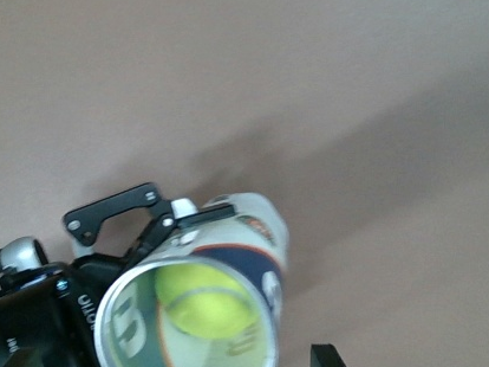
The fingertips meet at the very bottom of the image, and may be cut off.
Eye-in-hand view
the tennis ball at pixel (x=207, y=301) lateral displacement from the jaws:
Right 12 mm.
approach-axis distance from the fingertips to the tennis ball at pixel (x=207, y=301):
85 mm.
